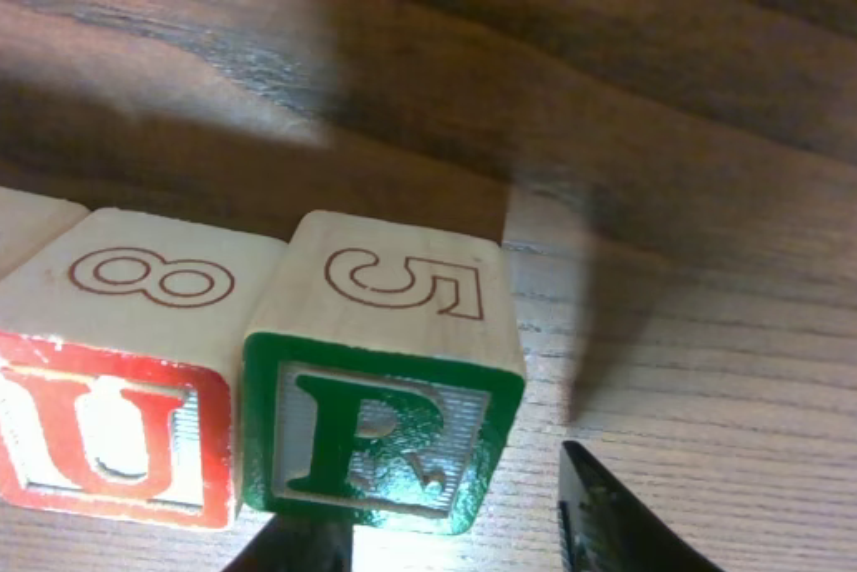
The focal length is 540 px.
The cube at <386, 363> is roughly 1 inch across.
